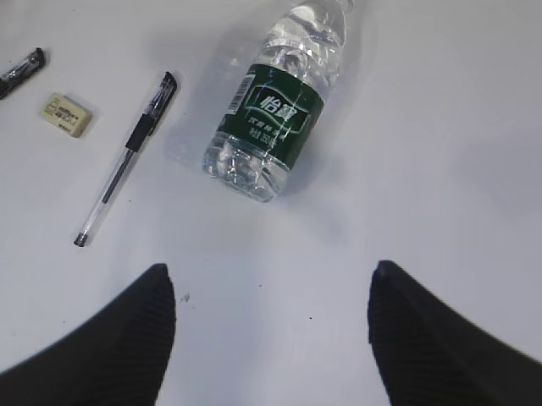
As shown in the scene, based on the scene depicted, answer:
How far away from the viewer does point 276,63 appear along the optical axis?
0.277 meters

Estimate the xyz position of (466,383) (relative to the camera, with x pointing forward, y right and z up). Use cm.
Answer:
(6.5, 3.0, -3.0)

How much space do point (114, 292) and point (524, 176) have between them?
0.323 m

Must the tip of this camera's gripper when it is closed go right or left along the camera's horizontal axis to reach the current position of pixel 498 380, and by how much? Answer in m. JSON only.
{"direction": "right", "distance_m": 0.036}

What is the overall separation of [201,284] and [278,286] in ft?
0.190

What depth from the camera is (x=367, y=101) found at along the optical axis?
329 millimetres

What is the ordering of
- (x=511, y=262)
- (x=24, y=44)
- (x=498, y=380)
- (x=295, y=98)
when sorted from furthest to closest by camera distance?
(x=24, y=44) > (x=511, y=262) > (x=295, y=98) > (x=498, y=380)

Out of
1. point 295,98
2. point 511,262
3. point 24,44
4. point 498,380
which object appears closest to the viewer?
point 498,380

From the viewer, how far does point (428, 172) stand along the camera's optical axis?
1.051 ft

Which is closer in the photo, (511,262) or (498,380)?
(498,380)

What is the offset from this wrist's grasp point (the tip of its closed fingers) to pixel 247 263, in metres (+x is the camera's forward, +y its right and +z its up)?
(0.196, -0.018, -0.033)

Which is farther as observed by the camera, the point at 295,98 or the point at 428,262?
the point at 428,262

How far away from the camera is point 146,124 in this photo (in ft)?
1.063

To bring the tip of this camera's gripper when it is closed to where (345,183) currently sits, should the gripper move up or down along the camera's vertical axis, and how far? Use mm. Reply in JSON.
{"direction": "up", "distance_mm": 28}

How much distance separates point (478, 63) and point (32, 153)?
1.179ft

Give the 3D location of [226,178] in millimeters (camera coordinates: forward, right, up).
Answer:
(273, -30, 6)

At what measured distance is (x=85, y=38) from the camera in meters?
0.343

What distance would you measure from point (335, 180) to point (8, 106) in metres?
0.269

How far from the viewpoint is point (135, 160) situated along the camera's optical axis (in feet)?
1.081

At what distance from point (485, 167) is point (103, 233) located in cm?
29.8

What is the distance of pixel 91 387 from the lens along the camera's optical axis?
0.224 ft

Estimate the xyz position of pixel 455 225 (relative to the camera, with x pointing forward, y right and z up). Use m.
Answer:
(0.315, 0.138, -0.029)

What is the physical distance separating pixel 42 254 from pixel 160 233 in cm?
9.2

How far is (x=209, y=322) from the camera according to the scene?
1.026 ft

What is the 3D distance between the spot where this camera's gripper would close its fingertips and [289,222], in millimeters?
199

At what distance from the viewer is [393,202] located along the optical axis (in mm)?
319
